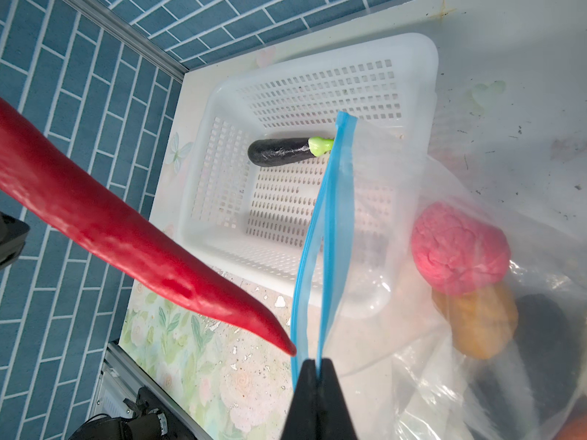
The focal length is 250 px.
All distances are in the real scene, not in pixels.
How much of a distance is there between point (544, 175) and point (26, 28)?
0.89 m

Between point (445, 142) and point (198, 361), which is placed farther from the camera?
point (198, 361)

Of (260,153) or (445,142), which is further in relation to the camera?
(260,153)

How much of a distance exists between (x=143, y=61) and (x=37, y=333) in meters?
0.66

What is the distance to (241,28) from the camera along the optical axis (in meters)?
0.56

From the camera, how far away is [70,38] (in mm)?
596

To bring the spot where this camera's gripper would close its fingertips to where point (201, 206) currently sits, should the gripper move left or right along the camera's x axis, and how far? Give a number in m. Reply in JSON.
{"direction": "left", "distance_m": 0.156}

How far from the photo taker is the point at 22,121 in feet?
0.25

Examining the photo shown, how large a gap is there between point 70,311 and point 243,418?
0.52 metres

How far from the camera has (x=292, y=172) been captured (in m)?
0.44

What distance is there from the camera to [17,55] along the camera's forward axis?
543 mm

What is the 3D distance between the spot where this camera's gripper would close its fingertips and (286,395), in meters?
0.33

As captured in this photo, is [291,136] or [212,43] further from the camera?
[212,43]

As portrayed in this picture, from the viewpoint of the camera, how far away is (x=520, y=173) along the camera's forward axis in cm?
25.0

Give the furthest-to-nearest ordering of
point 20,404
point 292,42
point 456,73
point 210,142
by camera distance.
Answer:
point 20,404, point 292,42, point 210,142, point 456,73

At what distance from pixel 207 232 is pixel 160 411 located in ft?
1.21

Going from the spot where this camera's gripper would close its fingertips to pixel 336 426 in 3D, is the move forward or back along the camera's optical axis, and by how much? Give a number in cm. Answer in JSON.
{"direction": "back", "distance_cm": 3.1}

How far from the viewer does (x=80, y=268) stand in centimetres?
64.2

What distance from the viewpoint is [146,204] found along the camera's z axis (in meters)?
0.74

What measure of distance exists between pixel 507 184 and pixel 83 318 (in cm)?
89.4

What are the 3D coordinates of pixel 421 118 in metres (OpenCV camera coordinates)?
(0.118, -0.086, 0.220)

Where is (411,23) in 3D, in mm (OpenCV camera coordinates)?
(174, -270, 362)

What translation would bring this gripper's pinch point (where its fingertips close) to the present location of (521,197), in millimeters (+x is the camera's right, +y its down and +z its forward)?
(236, -77, 154)

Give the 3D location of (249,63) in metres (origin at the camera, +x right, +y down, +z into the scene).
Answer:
(-0.094, -0.322, 0.571)

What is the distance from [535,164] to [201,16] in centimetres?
64.8

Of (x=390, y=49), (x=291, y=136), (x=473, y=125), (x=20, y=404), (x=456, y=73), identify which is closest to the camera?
(x=390, y=49)

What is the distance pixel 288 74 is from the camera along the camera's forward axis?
1.154ft
